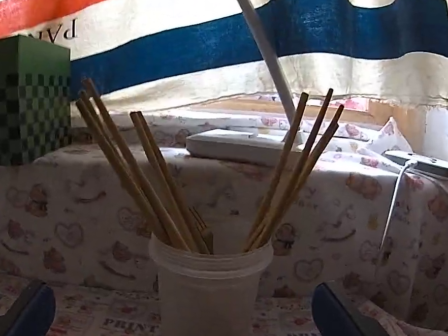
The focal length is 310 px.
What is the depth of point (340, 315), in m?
0.08
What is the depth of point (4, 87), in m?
0.26
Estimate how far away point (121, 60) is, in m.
0.39
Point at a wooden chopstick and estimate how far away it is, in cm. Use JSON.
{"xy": [157, 158], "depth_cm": 29.3}
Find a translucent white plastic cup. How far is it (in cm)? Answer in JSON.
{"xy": [208, 294], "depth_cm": 21.0}
